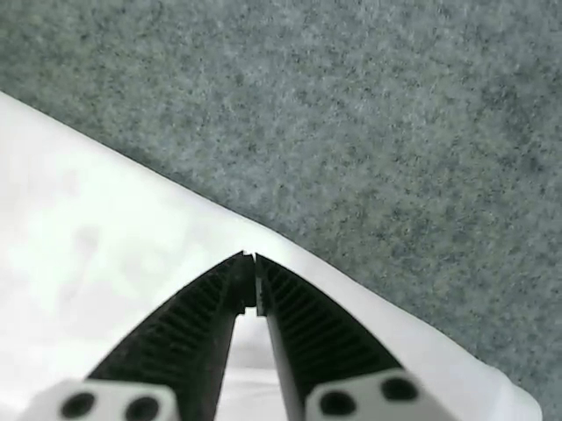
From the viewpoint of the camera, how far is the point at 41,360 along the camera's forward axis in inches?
6.42

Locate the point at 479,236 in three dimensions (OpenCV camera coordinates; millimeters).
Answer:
(86, 13, 169)

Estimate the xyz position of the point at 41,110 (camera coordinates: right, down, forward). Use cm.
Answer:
(-8.6, -3.5, 14.7)

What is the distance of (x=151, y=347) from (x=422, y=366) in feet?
0.44

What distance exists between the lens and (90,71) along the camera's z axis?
0.15 meters

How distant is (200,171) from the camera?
0.15m

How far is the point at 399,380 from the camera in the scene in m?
0.08

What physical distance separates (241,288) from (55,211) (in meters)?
0.08

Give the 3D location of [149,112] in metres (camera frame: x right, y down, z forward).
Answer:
(-0.047, -0.035, 0.150)

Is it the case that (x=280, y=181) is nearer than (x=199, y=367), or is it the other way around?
(x=199, y=367)

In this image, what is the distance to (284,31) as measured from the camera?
149 millimetres

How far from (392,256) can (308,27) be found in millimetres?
97

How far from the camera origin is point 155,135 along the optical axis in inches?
5.95

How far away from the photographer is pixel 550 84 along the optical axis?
161 mm

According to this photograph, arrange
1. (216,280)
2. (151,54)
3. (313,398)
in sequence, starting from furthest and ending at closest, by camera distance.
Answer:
(151,54) → (216,280) → (313,398)

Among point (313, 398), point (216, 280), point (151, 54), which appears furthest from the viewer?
point (151, 54)

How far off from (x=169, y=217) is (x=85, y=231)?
0.03m

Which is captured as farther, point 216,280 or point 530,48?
point 530,48

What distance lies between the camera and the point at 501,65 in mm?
158

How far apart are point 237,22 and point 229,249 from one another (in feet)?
0.28

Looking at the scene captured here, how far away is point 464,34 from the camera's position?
0.15 m

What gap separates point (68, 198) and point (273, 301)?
93mm

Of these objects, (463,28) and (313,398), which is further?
(463,28)
